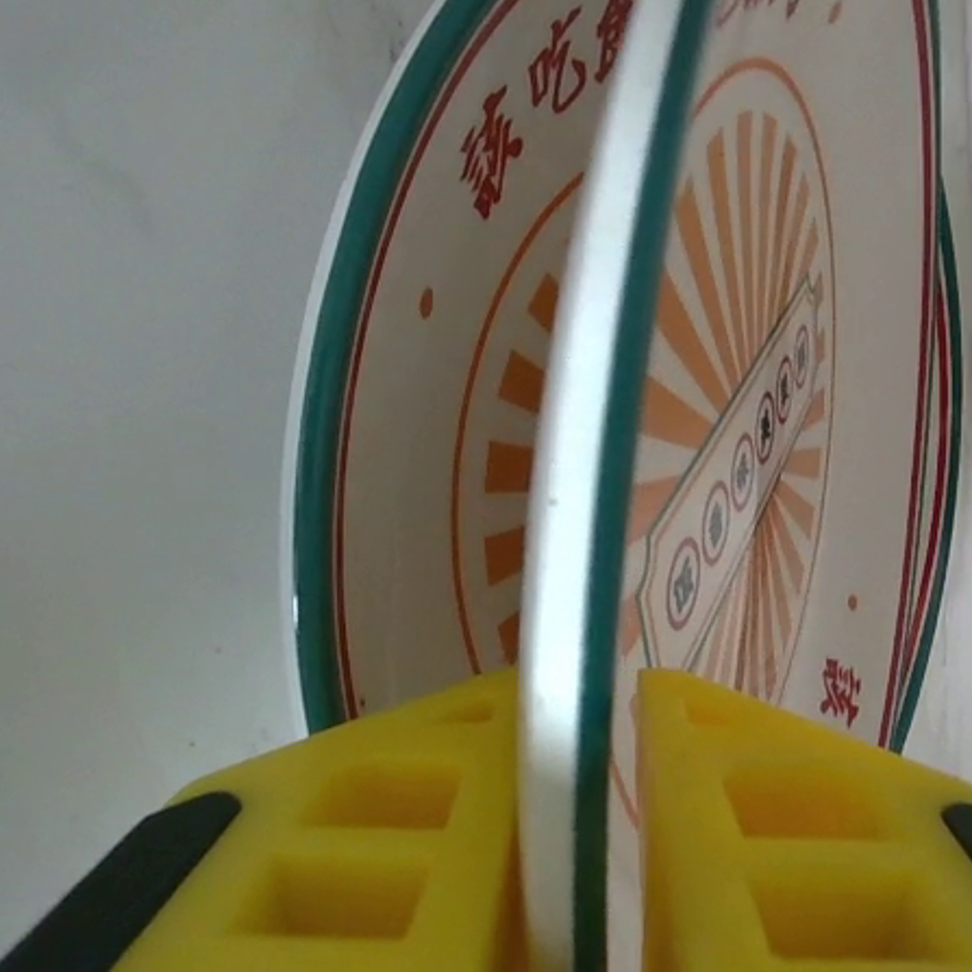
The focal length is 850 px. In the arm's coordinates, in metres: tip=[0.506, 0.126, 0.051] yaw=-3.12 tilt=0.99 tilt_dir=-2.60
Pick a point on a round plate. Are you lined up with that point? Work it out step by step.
Round plate: at (438, 285)
Spot straight below the gripper: (434, 661)
Gap right in the picture ~ 0.000 m
Gap up in the picture ~ 0.048 m
Picture right, in the arm's axes = (cos(yaw), sin(yaw)) = (cos(-3.12), sin(-3.12)) = (-1.000, -0.022)
Picture up, in the arm's axes = (-sin(yaw), cos(yaw)) = (0.022, -1.000)
Move = gap right * picture right + gap up * picture up = 0.000 * (-1.000, -0.022) + 0.048 * (0.022, -1.000) = (0.001, -0.048) m
New position = tip + move = (0.506, 0.126) + (0.001, -0.048) = (0.507, 0.078) m
Length of the move = sqrt(0.001**2 + (-0.048)**2) = 0.048 m
Lined up (within 0.02 m)? 0.048 >= 0.02, so no
